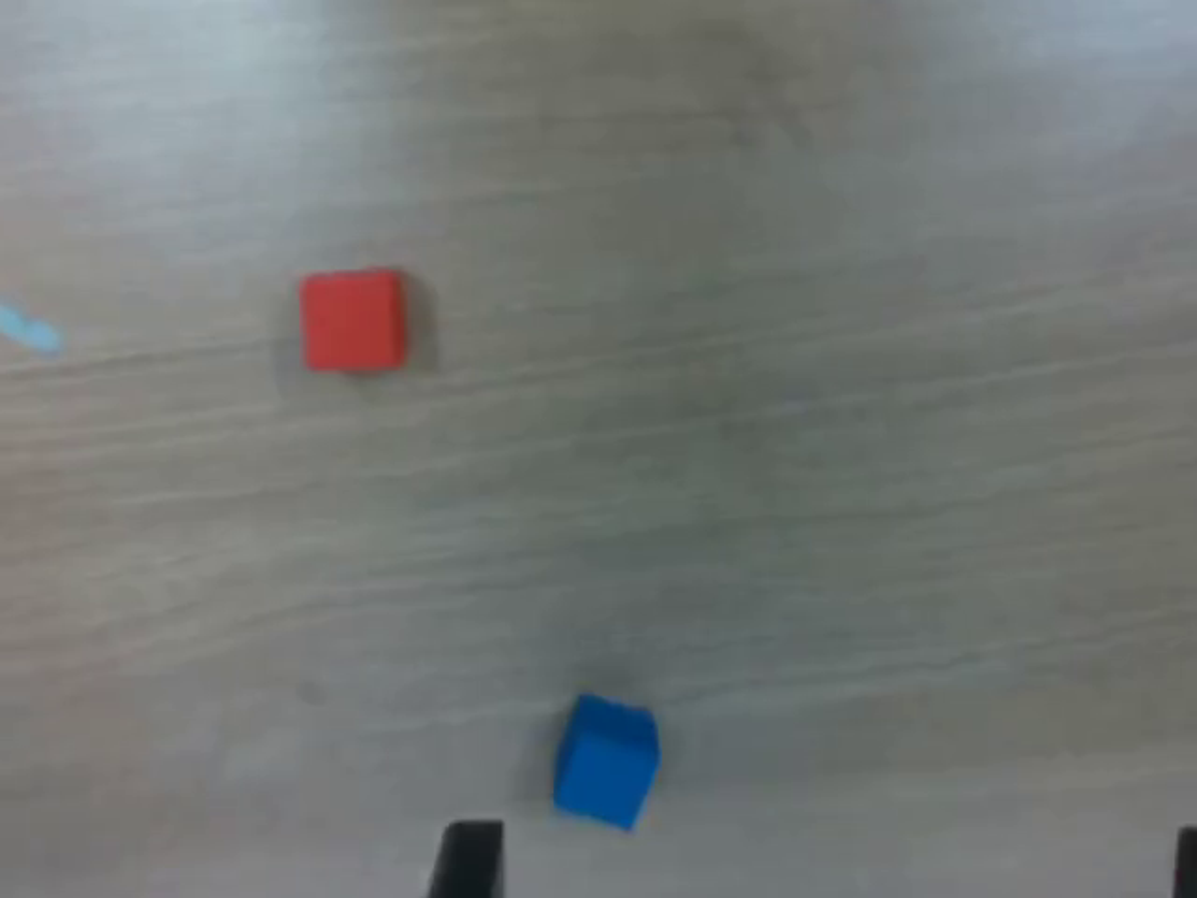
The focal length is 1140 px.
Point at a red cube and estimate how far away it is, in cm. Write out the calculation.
Pixel: (356, 322)
Endpoints: (302, 325), (405, 318)
Apparent size = √((405 - 302)² + (325 - 318)²) = 103 px
Real size ≈ 2.7 cm
Depth = focal length · real size / apparent size = 1140 · 2.7 / 103 = 29.9 cm
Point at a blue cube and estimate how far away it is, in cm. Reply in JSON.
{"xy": [605, 760], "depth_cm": 33.2}
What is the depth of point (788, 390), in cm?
34.0
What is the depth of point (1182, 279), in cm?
33.6
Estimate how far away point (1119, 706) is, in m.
0.361
